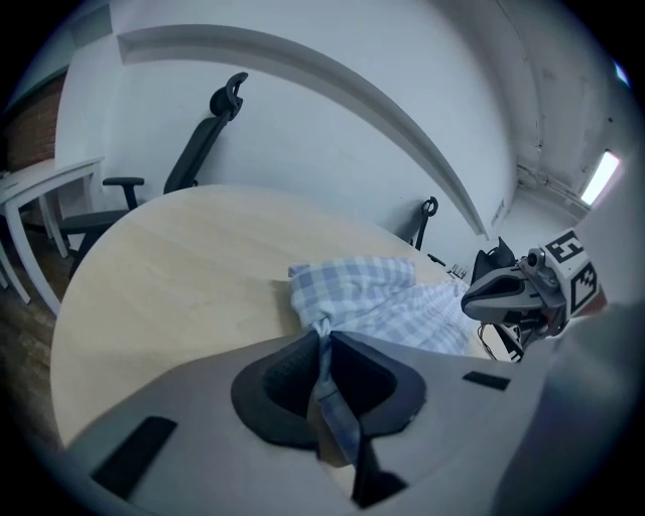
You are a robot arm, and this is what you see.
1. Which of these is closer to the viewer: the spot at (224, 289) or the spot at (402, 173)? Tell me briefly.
The spot at (224, 289) is nearer the lens.
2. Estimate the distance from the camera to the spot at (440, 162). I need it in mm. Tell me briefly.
The camera is 1082 millimetres from the spot at (440, 162).
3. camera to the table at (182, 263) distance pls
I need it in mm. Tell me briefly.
That's 129 millimetres.
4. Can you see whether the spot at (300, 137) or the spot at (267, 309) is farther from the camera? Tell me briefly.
My answer is the spot at (300, 137).
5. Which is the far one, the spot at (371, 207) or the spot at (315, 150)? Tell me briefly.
I'd go with the spot at (371, 207).
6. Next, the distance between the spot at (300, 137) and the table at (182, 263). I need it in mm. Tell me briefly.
It's about 946 millimetres.
